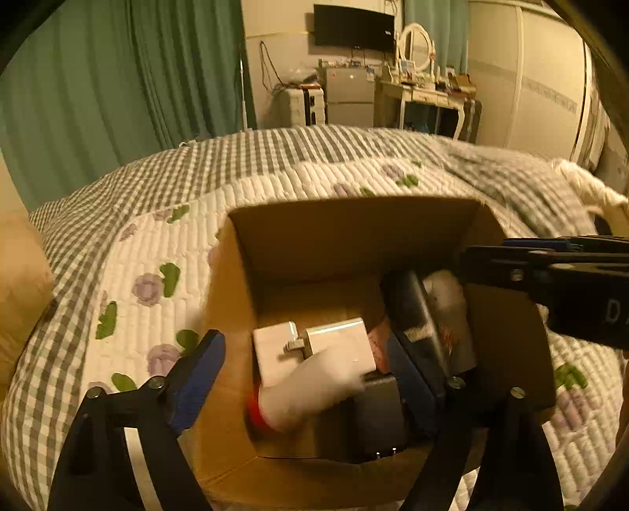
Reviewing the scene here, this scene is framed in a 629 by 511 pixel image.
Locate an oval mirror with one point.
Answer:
[415,43]

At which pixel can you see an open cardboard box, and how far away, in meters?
[236,315], 0.174 meters

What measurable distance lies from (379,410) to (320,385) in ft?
0.165

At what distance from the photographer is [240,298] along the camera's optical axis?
18.5cm

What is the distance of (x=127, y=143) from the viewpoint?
46.56 inches

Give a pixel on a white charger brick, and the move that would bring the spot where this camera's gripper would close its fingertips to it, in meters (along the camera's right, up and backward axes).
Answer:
(315, 346), offset (0.008, -0.026, -0.053)

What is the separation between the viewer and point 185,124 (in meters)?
1.729

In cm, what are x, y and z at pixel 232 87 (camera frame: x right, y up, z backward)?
(-63.9, 159.2, -160.9)

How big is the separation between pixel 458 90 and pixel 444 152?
2047 millimetres

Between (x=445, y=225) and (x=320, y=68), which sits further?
(x=320, y=68)

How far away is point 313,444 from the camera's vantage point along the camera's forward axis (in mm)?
164

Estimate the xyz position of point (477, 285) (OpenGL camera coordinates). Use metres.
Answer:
(0.162, -0.016, -0.184)

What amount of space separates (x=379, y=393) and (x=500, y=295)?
0.422ft

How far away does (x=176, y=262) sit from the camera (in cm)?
27.1

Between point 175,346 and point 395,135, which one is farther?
point 395,135

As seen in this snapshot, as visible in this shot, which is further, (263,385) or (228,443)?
(263,385)

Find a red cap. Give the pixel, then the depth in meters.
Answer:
[257,412], 0.159 meters

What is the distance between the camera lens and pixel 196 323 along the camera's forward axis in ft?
0.740

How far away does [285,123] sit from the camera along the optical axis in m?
1.708

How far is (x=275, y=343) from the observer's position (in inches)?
7.84

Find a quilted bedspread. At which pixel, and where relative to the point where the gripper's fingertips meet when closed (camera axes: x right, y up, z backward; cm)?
(165, 244), offset (-19.1, 6.8, -16.0)

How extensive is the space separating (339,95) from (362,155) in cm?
157.3
